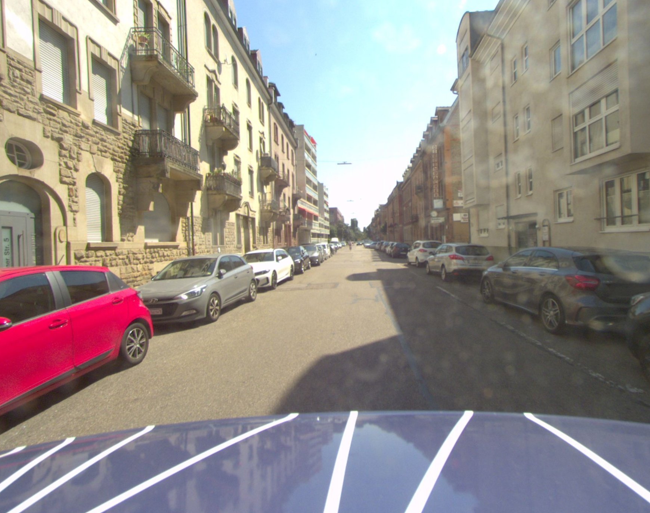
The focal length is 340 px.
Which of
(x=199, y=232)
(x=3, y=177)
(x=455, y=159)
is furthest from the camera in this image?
(x=455, y=159)

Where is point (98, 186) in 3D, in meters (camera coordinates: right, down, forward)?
(-6.67, -2.11, 10.68)

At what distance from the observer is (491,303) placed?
7.59 meters

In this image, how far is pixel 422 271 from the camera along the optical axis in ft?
59.9

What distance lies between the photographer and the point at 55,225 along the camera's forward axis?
9.07 metres

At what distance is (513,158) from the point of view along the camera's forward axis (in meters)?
15.7

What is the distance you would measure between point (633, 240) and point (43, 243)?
1519 centimetres

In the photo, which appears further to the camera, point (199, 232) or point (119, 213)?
point (199, 232)

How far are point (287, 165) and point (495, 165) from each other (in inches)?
1060

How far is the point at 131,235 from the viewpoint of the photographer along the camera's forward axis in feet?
38.9

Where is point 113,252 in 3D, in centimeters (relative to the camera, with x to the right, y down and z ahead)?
(-633, -14, 1091)

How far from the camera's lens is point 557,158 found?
1192 centimetres

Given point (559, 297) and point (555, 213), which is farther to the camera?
point (555, 213)

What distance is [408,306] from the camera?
8.54 metres

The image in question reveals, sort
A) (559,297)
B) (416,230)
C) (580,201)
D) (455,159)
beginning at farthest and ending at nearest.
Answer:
(416,230), (455,159), (580,201), (559,297)

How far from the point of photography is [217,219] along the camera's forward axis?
1918 cm

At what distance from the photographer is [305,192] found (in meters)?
54.2

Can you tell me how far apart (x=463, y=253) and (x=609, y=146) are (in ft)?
16.9

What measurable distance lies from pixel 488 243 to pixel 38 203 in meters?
20.0

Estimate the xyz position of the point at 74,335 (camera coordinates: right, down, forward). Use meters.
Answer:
(-2.75, 0.87, 4.08)

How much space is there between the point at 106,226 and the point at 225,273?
13.8 ft

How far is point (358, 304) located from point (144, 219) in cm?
877

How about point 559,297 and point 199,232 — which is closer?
point 559,297
